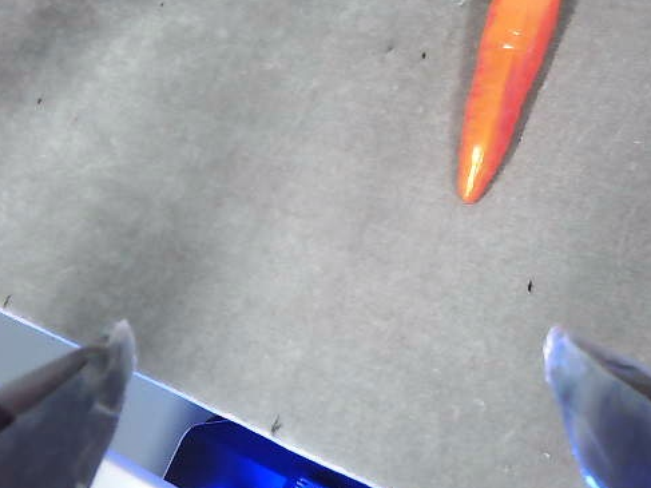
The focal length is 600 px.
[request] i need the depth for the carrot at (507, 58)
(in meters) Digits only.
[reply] 0.337
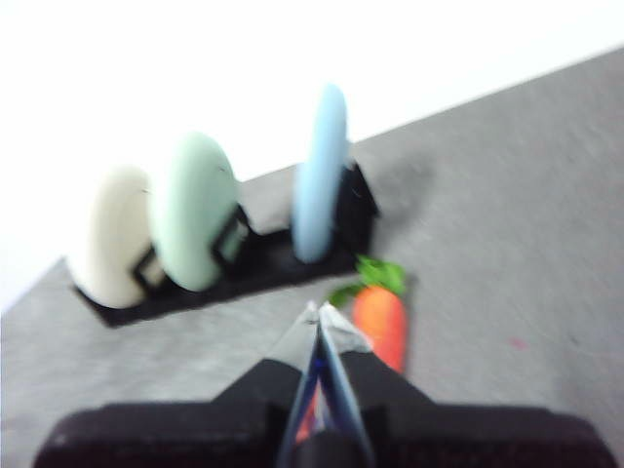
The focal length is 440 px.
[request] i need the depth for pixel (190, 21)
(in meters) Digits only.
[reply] 0.738
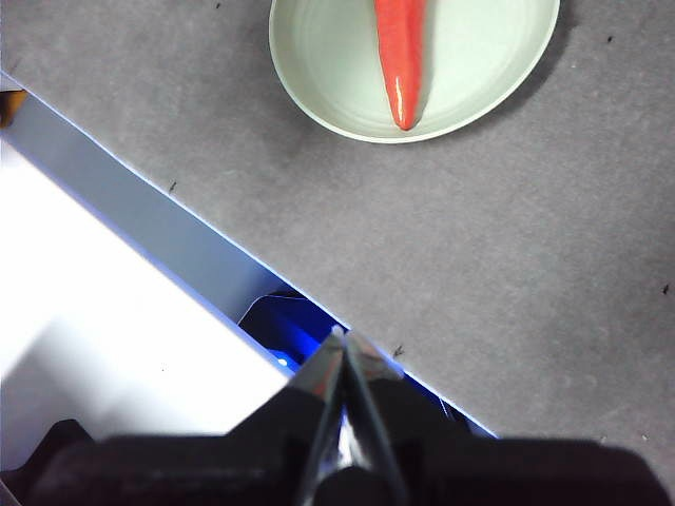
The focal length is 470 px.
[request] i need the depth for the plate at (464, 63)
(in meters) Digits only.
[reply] 0.332
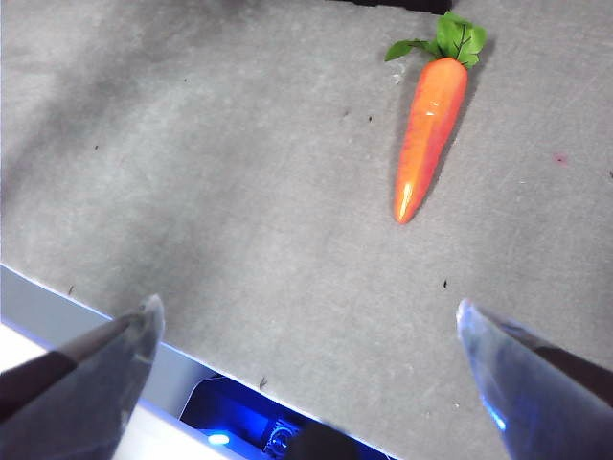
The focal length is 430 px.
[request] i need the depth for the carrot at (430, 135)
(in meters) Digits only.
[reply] 0.346
